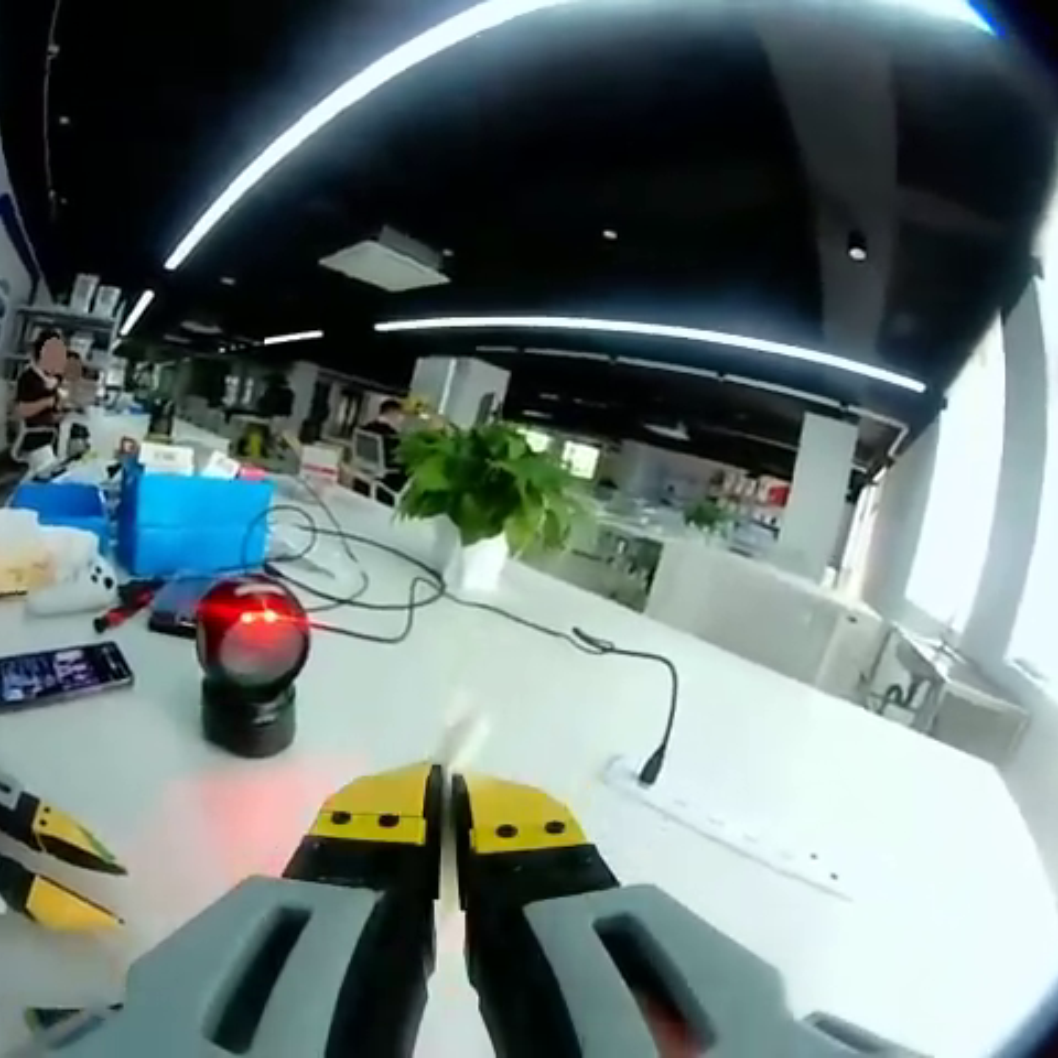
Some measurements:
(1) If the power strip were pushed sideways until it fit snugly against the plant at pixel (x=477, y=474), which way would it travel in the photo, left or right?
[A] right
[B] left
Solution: [B]
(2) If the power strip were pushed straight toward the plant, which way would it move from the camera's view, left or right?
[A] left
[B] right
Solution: [A]
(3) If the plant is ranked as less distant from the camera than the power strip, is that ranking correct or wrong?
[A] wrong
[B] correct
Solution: [A]
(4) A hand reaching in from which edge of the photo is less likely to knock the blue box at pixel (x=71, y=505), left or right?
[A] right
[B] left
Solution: [A]
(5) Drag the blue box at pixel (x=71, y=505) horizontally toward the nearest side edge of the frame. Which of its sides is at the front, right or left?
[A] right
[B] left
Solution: [B]
